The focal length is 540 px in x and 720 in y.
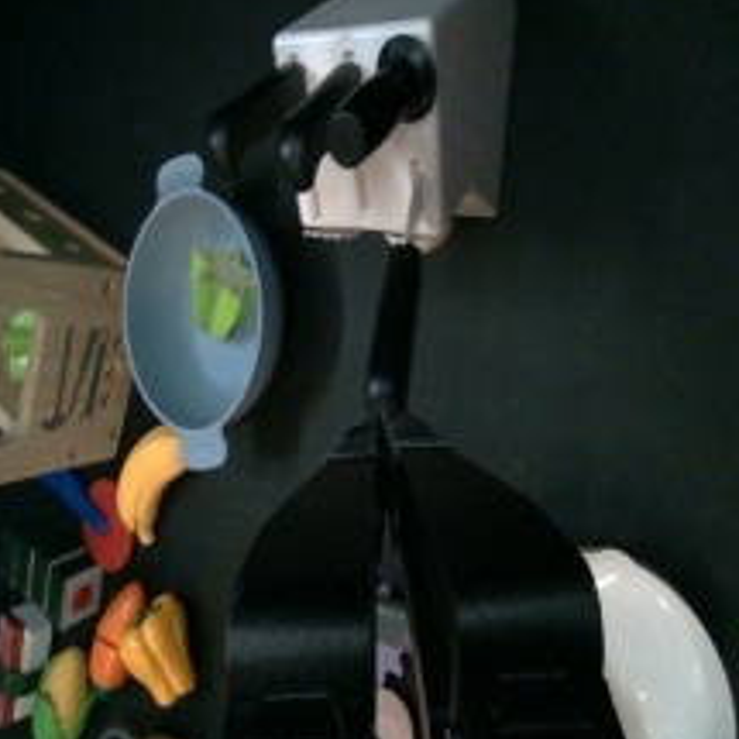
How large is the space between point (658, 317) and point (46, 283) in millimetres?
371

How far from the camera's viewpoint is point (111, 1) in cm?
44.0

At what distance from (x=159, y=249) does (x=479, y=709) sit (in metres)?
0.35

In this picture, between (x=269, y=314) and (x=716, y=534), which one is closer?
(x=716, y=534)

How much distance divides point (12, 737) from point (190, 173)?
0.50 m

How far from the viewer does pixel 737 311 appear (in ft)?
0.88

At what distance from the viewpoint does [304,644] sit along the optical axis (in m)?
0.07

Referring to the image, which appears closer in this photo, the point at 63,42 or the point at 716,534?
the point at 716,534

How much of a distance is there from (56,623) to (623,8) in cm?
52.3

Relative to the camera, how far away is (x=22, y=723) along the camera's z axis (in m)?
0.53

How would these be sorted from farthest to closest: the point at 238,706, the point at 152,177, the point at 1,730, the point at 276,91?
the point at 1,730, the point at 152,177, the point at 276,91, the point at 238,706

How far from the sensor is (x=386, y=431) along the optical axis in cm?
12.4

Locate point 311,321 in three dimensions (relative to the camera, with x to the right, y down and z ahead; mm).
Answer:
(-40, -25, 371)

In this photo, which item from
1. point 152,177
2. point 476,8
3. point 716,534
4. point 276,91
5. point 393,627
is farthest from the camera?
point 152,177

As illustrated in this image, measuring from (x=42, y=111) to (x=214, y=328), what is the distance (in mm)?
274

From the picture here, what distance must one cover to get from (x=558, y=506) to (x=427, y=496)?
0.773 feet

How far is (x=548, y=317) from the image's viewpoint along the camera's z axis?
1.004 ft

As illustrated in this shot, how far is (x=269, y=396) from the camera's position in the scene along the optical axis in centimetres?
38.8

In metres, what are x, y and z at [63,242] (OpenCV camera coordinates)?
(-0.237, -0.074, 0.410)

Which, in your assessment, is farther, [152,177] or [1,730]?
[1,730]

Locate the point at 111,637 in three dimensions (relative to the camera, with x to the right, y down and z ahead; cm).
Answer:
(-20.6, 16.1, 42.3)

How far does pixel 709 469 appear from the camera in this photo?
0.28 metres

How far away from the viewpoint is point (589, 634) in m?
0.07
